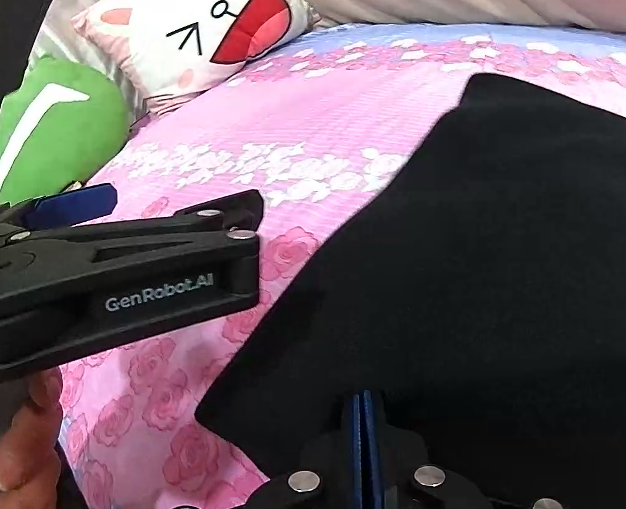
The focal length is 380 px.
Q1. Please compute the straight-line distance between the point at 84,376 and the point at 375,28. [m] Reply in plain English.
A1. They're about 0.630 meters apart.

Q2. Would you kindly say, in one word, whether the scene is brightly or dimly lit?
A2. Brightly

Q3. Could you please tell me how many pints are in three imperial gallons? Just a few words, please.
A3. 24 pints

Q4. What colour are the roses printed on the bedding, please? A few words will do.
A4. Pink

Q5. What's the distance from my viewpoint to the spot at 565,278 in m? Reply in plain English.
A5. About 0.118 meters from the camera.

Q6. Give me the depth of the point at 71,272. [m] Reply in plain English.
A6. I'd estimate 0.077 meters.

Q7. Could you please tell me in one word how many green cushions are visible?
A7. One

